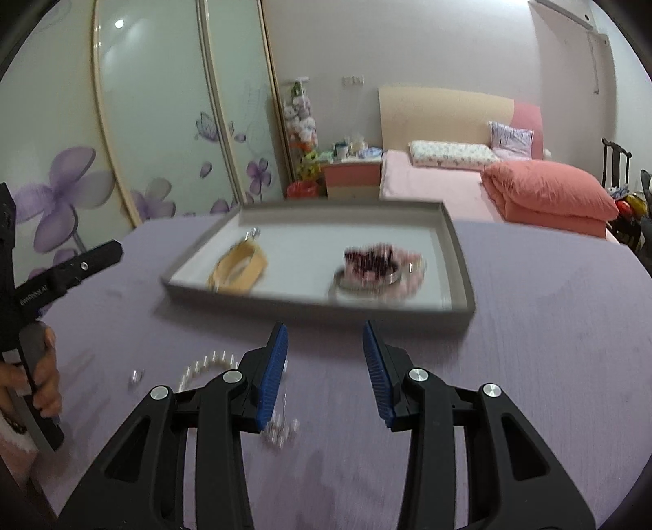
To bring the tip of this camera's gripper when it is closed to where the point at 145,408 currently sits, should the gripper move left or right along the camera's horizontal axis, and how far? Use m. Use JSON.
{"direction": "left", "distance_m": 0.057}

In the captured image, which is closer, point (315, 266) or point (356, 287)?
point (356, 287)

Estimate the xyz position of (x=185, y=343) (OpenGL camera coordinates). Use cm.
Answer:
(-14.1, -7.8, -21.6)

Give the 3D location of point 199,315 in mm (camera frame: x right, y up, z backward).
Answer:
(-138, -55, -246)

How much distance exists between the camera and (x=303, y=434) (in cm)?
14.0

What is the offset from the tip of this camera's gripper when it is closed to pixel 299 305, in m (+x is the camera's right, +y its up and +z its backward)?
(-0.023, 0.003, -0.071)

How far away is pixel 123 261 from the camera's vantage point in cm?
39.5

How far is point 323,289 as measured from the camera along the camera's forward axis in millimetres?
258

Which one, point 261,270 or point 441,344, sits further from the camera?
point 261,270

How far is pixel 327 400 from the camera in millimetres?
160

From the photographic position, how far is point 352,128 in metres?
1.926

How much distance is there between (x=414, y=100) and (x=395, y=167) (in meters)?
0.695

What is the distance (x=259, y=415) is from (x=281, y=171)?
7.452 ft

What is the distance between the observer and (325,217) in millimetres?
373

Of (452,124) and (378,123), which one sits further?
(378,123)

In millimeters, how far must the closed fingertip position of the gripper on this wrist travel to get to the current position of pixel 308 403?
71

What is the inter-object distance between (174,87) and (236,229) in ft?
3.868

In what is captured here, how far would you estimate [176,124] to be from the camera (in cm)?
97.4

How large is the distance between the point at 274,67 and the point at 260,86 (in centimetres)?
32.3

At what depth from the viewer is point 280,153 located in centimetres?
209.1

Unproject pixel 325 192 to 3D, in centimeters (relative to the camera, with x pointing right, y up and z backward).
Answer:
(-0.1, 61.4, -207.7)

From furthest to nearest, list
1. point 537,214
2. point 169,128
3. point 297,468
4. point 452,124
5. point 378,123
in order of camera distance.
point 378,123
point 452,124
point 169,128
point 537,214
point 297,468

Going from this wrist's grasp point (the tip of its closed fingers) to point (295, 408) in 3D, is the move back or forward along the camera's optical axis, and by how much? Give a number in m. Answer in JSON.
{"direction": "forward", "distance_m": 0.028}

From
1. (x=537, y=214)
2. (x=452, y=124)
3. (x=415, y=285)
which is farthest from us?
(x=452, y=124)

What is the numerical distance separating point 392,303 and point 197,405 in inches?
7.51

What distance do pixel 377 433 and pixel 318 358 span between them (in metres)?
0.078

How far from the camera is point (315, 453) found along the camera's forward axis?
128 mm
